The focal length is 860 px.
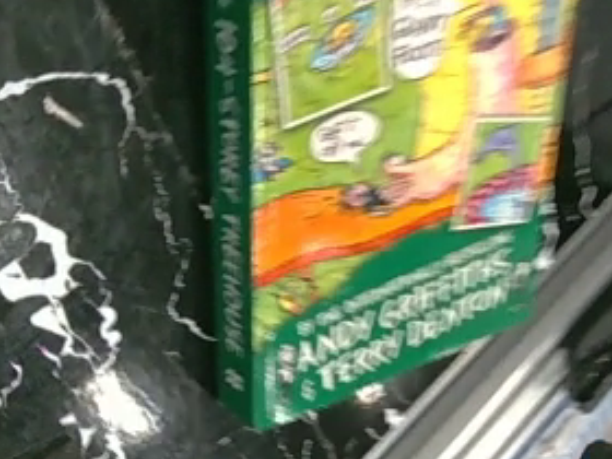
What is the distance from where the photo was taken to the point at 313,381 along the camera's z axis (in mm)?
271

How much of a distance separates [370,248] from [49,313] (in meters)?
0.098

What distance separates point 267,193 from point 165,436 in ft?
0.296

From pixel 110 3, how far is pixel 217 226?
0.221ft

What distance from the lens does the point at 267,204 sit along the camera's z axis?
0.235 m

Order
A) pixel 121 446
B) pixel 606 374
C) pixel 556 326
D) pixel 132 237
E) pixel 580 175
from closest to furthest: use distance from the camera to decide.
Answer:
pixel 132 237
pixel 121 446
pixel 580 175
pixel 556 326
pixel 606 374

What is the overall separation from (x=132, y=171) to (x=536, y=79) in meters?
0.142

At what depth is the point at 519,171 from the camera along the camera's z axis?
0.987 ft

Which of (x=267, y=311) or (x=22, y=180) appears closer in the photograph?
(x=22, y=180)

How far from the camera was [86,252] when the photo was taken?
0.229 meters

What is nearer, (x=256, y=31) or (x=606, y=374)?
(x=256, y=31)

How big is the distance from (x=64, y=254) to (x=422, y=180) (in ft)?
0.369

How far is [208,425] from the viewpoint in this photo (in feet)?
0.920

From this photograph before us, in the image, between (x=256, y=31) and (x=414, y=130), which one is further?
(x=414, y=130)

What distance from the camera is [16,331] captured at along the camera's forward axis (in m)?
0.222

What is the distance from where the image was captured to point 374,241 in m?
0.268

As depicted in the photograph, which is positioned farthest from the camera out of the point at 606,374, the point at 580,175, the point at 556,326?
the point at 606,374

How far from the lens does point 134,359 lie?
0.251m

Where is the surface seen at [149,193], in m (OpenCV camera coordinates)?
(-0.042, -0.009, 0.237)

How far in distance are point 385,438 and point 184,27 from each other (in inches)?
7.84

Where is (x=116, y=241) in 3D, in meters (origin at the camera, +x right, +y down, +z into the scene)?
(-0.051, 0.004, 0.235)

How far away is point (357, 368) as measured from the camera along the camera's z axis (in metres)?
0.282

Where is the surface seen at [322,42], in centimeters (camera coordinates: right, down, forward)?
(0.4, -4.8, 22.9)
